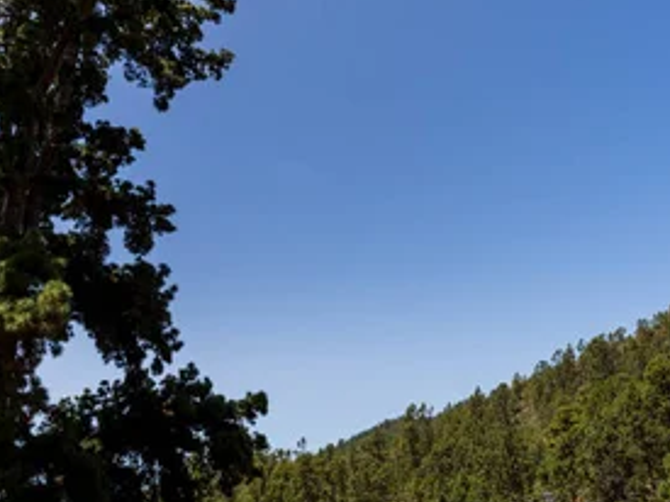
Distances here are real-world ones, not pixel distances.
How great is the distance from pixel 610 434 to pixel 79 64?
56121 mm

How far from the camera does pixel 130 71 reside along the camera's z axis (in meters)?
18.9

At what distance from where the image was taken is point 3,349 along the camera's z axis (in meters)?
13.3

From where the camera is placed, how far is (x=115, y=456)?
16493mm

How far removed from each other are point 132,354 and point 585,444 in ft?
176

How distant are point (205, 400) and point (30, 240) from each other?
5908mm

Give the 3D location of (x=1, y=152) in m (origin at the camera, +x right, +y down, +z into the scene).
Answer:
(-8.14, -2.42, 15.24)

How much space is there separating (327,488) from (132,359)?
5505cm

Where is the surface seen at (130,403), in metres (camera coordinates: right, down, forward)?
(-5.40, 3.92, 16.88)

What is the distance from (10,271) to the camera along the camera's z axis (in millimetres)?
13087

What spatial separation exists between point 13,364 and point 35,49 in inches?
325

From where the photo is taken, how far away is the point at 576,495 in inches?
2521

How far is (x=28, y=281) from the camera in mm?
13183

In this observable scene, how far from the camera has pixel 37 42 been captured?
1639 cm

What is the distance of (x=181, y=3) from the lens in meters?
19.3

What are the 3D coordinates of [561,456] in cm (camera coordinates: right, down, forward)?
(2177, 1997, 6725)

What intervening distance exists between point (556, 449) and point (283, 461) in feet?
102

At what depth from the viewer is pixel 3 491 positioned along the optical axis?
1326cm
